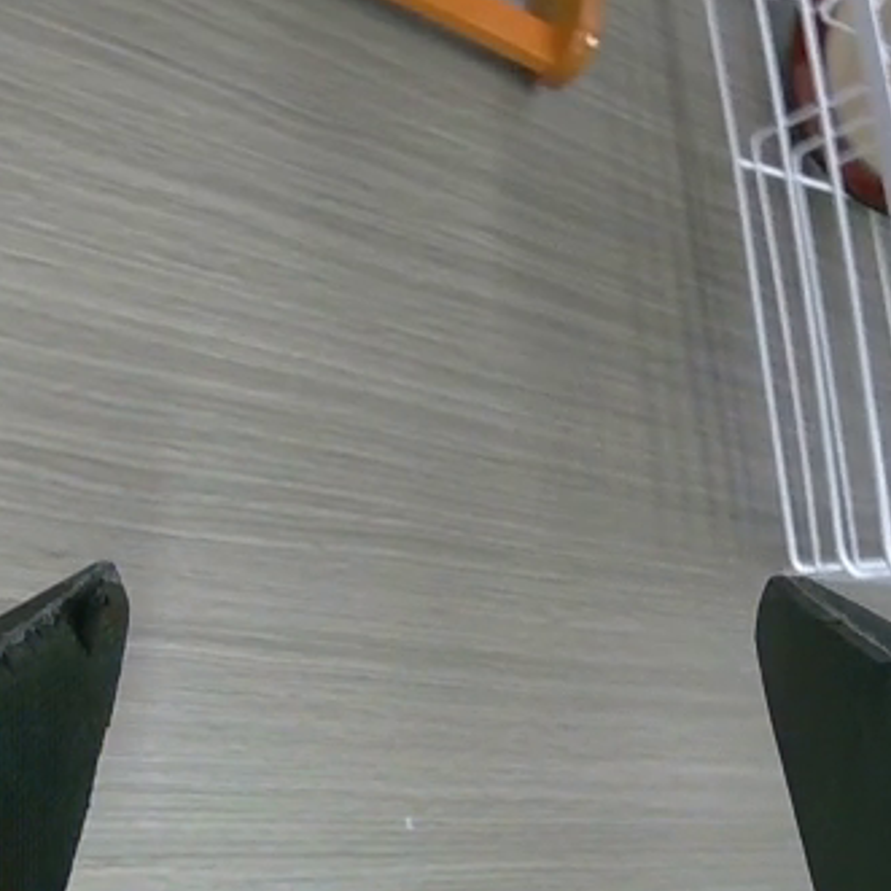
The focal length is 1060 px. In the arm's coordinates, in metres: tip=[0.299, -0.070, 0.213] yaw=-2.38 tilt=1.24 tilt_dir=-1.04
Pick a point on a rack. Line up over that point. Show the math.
Rack: at (822, 345)
Spot straight below the gripper: (86, 687)
Offset right in the picture: about 0.346 m
Offset up in the picture: about 0.184 m
Picture right, in the arm's axes = (cos(yaw), sin(yaw)) = (cos(-2.38), sin(-2.38)) = (-0.724, -0.690)
Picture up, in the arm's axes = (-sin(yaw), cos(yaw)) = (0.690, -0.724)
Move = offset right * picture right + offset up * picture up = 0.346 * (-0.724, -0.690) + 0.184 * (0.690, -0.724) = (-0.124, -0.372) m
Goal = tip + move = (0.299, -0.070) + (-0.124, -0.372) = (0.175, -0.442) m
Distance to move = sqrt((-0.124)^2 + (-0.372)^2) = 0.392 m
Lined up before the move (within 0.02 m)? 0.392 >= 0.02, so no
